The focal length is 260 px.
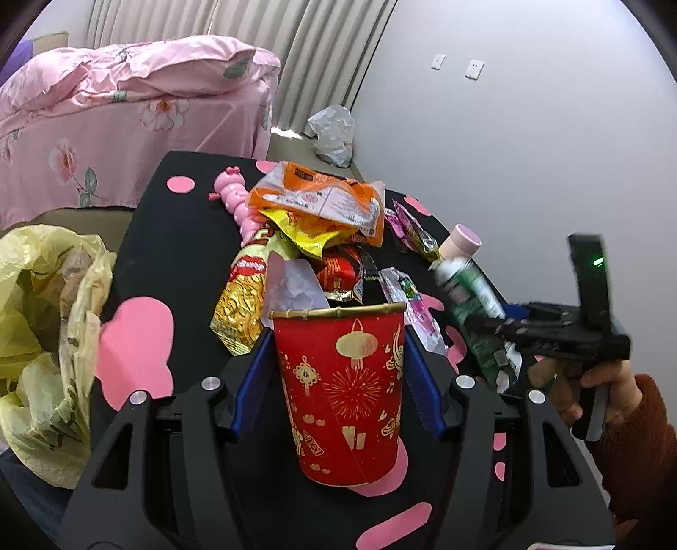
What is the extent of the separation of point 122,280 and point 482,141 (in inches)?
39.76

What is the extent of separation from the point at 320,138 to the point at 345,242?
172.0 cm

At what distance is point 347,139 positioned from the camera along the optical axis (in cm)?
171.8

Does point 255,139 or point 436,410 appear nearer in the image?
point 436,410

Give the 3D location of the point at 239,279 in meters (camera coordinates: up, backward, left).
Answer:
(-0.007, -0.169, 0.065)

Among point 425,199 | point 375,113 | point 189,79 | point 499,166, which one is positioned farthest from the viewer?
point 375,113

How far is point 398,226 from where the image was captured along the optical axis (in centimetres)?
38.7

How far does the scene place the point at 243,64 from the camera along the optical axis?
1.051ft

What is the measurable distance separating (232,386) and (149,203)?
261 mm

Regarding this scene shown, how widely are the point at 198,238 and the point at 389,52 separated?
1999mm

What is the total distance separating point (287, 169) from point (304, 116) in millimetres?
2091

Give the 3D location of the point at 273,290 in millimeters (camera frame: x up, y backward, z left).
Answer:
(-13, -168, 41)

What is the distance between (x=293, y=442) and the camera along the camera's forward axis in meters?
0.135

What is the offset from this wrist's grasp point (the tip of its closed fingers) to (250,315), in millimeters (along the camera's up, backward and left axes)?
(7, -21, 52)

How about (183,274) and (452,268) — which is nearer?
(183,274)

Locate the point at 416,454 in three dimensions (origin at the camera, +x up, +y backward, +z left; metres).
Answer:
(-0.136, -0.150, -0.060)

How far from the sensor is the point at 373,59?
1.623 metres

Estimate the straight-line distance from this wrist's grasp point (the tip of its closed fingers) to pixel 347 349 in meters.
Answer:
0.041

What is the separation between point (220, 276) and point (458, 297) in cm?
22.2

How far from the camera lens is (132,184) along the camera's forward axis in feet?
1.402

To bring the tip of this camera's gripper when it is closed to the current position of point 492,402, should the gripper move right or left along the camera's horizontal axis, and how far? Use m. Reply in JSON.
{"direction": "right", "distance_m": 0.048}

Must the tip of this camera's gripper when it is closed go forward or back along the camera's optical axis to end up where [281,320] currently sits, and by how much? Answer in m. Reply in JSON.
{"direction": "back", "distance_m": 0.032}

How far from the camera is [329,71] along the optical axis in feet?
5.581

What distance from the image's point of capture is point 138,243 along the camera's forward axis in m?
0.189

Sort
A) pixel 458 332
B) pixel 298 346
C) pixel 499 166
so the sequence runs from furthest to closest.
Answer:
pixel 499 166
pixel 458 332
pixel 298 346

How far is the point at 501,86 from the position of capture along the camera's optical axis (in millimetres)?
597

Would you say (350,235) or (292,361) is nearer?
(292,361)
